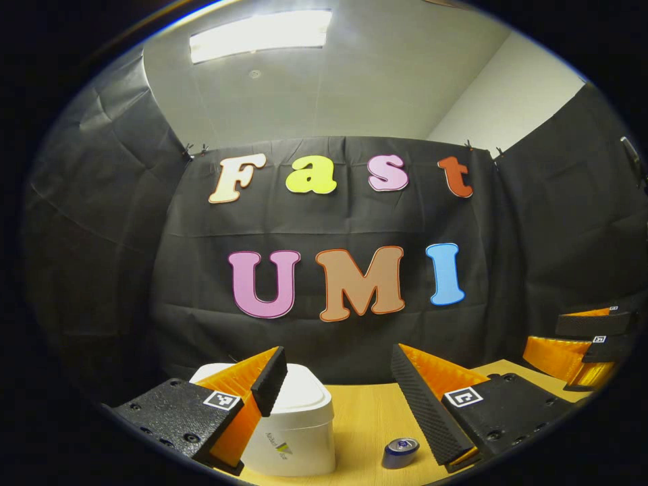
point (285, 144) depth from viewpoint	101.8 centimeters.
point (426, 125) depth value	185.3 centimeters.
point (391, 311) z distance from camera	73.7 centimeters.
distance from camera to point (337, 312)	73.3 centimeters.
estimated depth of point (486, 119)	96.3 centimeters.
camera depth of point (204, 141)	217.5 centimeters.
